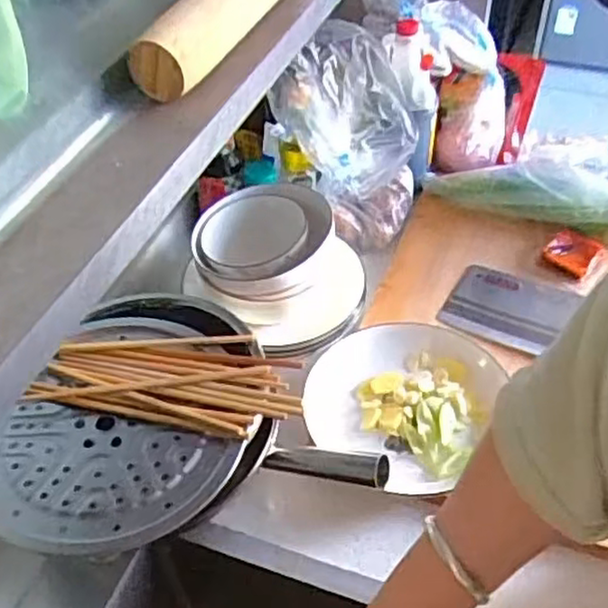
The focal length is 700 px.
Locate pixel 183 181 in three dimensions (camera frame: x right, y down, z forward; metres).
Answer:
(-0.050, -0.050, 0.293)

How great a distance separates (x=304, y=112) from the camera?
31.85 inches

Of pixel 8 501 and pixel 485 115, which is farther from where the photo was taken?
pixel 485 115

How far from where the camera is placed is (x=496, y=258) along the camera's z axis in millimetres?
859

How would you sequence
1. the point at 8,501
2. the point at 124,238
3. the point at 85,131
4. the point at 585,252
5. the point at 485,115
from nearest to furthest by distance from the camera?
the point at 124,238 < the point at 85,131 < the point at 8,501 < the point at 585,252 < the point at 485,115

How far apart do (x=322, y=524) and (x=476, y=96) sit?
613mm

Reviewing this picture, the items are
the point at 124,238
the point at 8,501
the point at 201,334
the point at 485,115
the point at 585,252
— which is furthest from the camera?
the point at 485,115

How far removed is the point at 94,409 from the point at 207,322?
146mm

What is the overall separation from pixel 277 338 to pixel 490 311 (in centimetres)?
26.9

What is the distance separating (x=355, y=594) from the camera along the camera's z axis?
0.613m

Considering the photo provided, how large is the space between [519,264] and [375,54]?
0.296 metres

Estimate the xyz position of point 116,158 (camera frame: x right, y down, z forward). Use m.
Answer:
(-0.077, -0.059, 0.289)

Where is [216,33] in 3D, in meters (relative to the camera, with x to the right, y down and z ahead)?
(-0.040, -0.123, 0.328)

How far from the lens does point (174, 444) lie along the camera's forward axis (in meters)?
0.594

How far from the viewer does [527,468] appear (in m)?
0.405

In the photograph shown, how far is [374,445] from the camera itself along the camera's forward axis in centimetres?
68.2

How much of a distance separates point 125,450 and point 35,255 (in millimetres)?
375

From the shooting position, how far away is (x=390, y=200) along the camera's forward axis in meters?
0.897

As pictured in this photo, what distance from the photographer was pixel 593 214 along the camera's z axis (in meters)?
0.868

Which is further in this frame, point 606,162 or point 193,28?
point 606,162

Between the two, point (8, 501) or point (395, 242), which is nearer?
point (8, 501)

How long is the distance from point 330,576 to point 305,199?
39.3 centimetres

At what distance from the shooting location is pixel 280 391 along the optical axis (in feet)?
2.035
